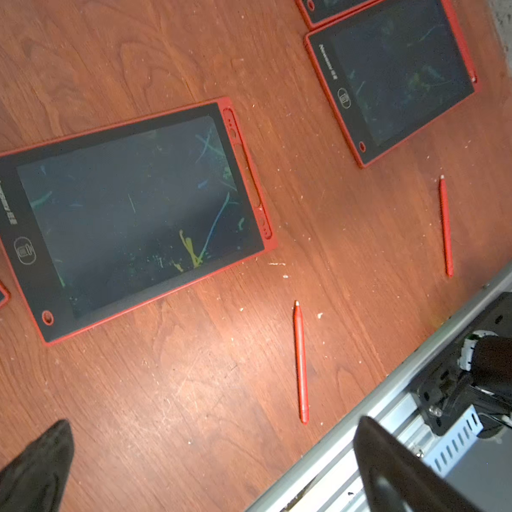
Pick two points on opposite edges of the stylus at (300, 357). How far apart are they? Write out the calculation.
Physical size ≈ 11.9 cm
Edges: (297, 301), (305, 424)
Apparent size = √((305 − 297)² + (424 − 301)²) = 123 px
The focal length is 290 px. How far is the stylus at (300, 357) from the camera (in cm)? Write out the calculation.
Distance from the camera = focal length × physical size / apparent size = 290 × 11.9 / 123 = 28.1 cm
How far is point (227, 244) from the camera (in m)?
0.273
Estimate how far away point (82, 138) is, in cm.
23.9
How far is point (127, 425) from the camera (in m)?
0.249
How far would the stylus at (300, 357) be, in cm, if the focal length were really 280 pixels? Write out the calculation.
Distance from the camera = focal length × physical size / apparent size = 280 × 11.9 / 123 = 27.1 cm
